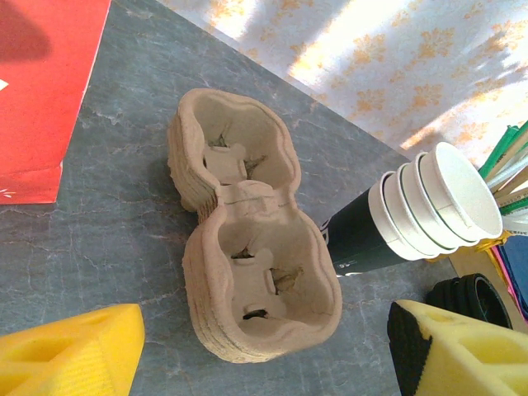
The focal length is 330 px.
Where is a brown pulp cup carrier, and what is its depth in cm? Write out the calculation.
Position in the image: (262, 285)
Opposite edges: (197, 89), (281, 354)
Span in pixels = √((281 − 197)² + (354 − 89)²) = 278 px
Real span ≈ 20.5 cm
Depth = focal length × real span ÷ span in pixels = 330 × 20.5 ÷ 278 = 24.3 cm
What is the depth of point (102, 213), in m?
0.251
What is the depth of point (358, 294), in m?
0.372
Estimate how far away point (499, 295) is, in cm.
42.9
